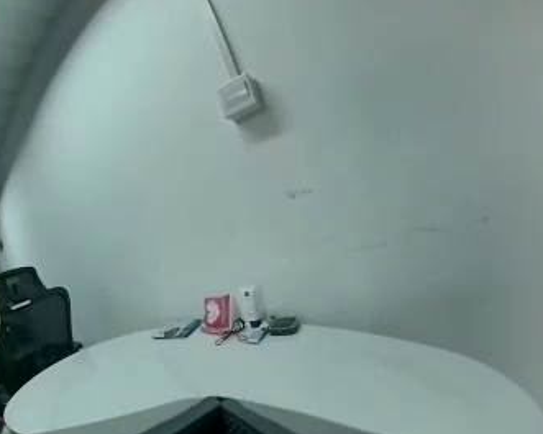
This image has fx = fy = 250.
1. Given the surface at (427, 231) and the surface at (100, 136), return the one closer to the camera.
the surface at (427, 231)
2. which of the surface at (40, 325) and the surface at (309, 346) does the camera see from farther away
the surface at (40, 325)
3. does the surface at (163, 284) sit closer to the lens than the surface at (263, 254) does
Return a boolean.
false
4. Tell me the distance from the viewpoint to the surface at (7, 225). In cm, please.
roughly 173.9 cm
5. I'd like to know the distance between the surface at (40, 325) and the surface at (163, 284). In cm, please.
roughly 71.3 cm
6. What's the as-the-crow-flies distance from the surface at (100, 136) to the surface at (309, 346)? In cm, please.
roughly 104.6 cm
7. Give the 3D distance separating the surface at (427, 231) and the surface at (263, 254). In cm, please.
roughly 37.1 cm
